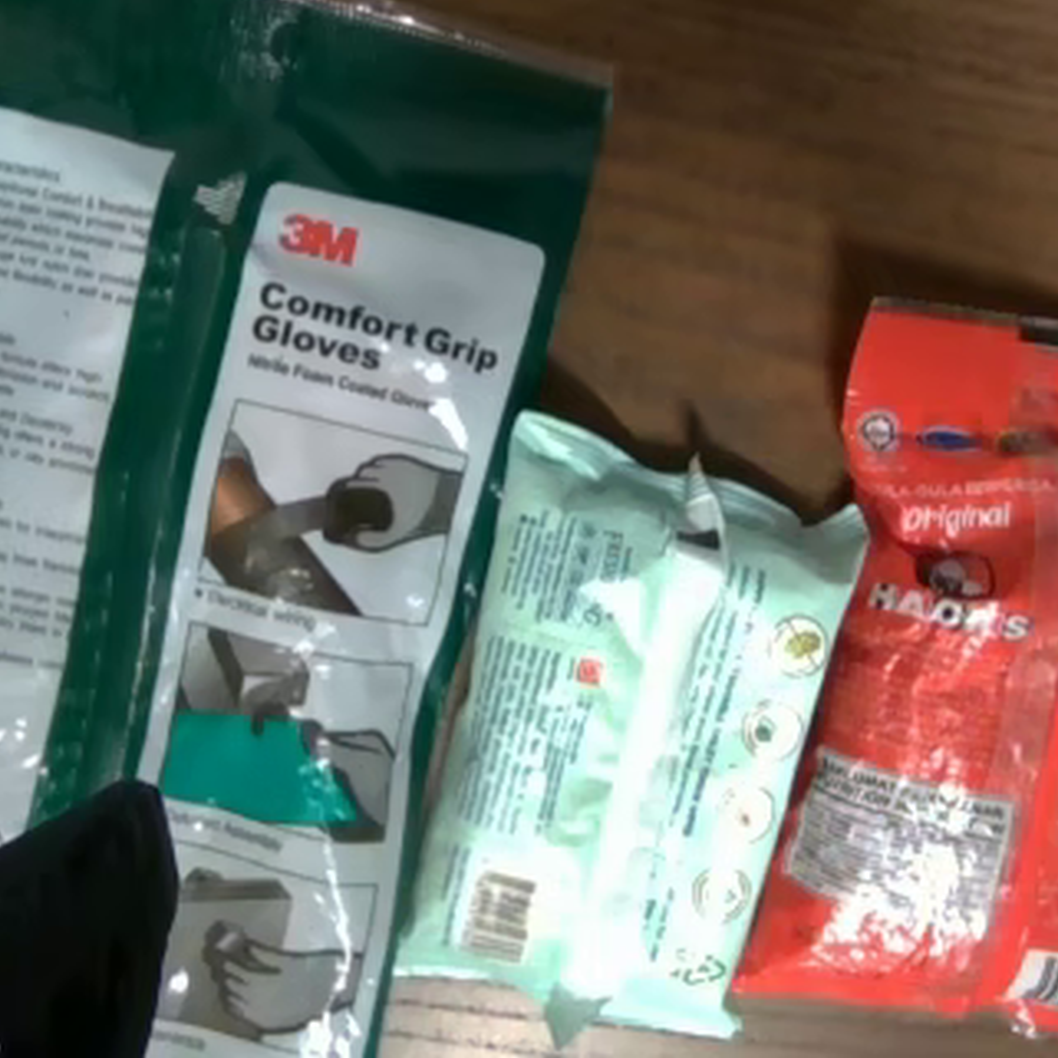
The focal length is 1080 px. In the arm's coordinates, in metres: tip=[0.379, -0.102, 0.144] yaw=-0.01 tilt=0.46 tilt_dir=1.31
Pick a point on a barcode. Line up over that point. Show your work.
Barcode: pixel (499, 911)
Where the gripper would land: (539, 620)
Error right in the picture ≈ -0.007 m
Error up in the picture ≈ -0.063 m
Picture right, in the arm's axes = (cos(yaw), sin(yaw)) = (cos(-0.01), sin(-0.01)) = (1.000, -0.010)
Picture up, in the arm's axes = (-sin(yaw), cos(yaw)) = (0.010, 1.000)
Move = error right · picture right + error up · picture up = -0.007 · (1.000, -0.010) + (-0.063) · (0.010, 1.000) = (-0.008, -0.063) m
New position = tip + move = (0.379, -0.102) + (-0.008, -0.063) = (0.371, -0.165) m
Length of the move = √((-0.008)² + (-0.063)²) = 0.064 m
Lined up before the move (within 0.02 m)? 0.064 ≥ 0.02, so no
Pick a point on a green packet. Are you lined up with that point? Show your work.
Green packet: pixel (667, 591)
Where the gripper would land: (539, 620)
Error right in the picture ≈ 0.027 m
Error up in the picture ≈ 0.006 m
Picture right, in the arm's axes = (cos(yaw), sin(yaw)) = (cos(-0.01), sin(-0.01)) = (1.000, -0.010)
Picture up, in the arm's axes = (-sin(yaw), cos(yaw)) = (0.010, 1.000)
Move = error right · picture right + error up · picture up = 0.027 · (1.000, -0.010) + 0.006 · (0.010, 1.000) = (0.027, 0.006) m
New position = tip + move = (0.379, -0.102) + (0.027, 0.006) = (0.406, -0.096) m
Length of the move = √(0.027² + 0.006²) = 0.028 m
Lined up (within 0.02 m)? 0.028 ≥ 0.02, so no
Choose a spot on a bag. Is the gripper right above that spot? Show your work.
Bag: pixel (258, 179)
Where the gripper would land: (539, 620)
Error right in the picture ≈ -0.059 m
Error up in the picture ≈ 0.092 m
Picture right, in the arm's axes = (cos(yaw), sin(yaw)) = (cos(-0.01), sin(-0.01)) = (1.000, -0.010)
Picture up, in the arm's axes = (-sin(yaw), cos(yaw)) = (0.010, 1.000)
Move = error right · picture right + error up · picture up = -0.059 · (1.000, -0.010) + 0.092 · (0.010, 1.000) = (-0.058, 0.093) m
New position = tip + move = (0.379, -0.102) + (-0.058, 0.093) = (0.321, -0.009) m
Length of the move = √((-0.058)² + 0.093²) = 0.110 m
Lined up (within 0.02 m)? 0.110 ≥ 0.02, so no
